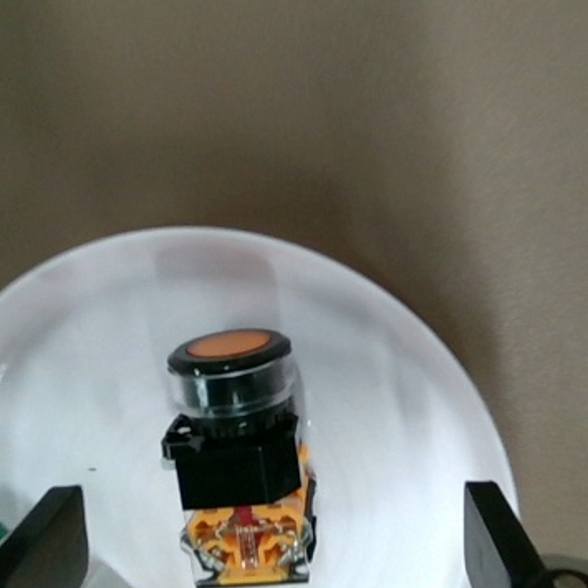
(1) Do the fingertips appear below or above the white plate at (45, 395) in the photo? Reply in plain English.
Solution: In the photo, the fingertips are below the white plate at (45, 395).
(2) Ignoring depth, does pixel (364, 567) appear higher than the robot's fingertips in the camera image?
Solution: No.
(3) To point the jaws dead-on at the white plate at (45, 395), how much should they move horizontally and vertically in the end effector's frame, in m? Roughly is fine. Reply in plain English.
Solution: To aim the arm at the white plate at (45, 395), jog it 0.07 metres left and 0.01 metres up.
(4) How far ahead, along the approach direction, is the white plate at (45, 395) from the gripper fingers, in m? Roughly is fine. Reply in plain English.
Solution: The gripper's remaining advance to be level with the white plate at (45, 395) is 0.04 metres.
